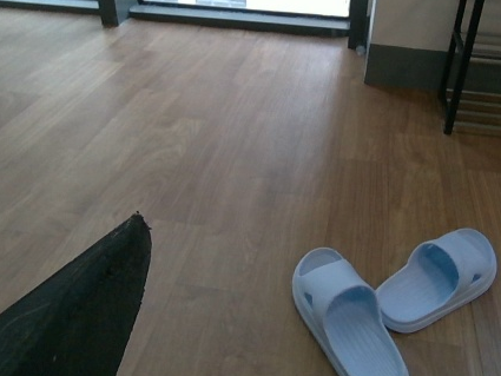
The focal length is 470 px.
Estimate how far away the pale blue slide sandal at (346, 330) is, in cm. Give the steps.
True size ≈ 9.7 cm
Opposite edges: (320, 347), (379, 310)
Size in the image = sqrt((379 - 320)^2 + (347 - 310)^2) = 70 px
Distance = focal length * true size / size in the image = 470 * 9.7 / 70 = 65.1 cm
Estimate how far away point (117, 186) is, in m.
0.906
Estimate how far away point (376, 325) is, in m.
0.642
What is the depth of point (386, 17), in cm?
120.6
